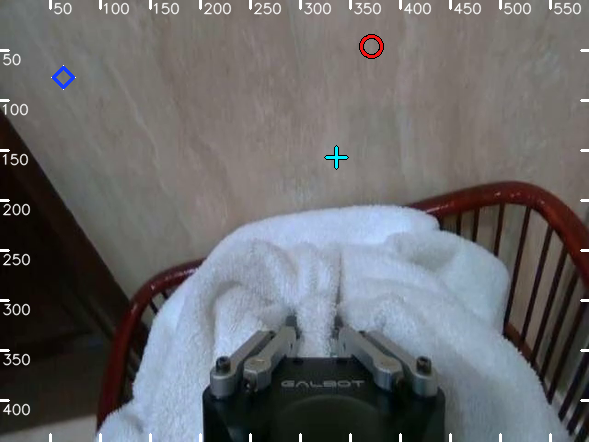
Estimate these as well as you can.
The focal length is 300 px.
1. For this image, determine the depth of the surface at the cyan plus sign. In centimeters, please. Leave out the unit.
26.7
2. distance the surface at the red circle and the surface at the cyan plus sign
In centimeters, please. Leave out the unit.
7.3
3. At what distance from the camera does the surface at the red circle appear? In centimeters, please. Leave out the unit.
22.4
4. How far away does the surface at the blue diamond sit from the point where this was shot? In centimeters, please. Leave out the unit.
23.3
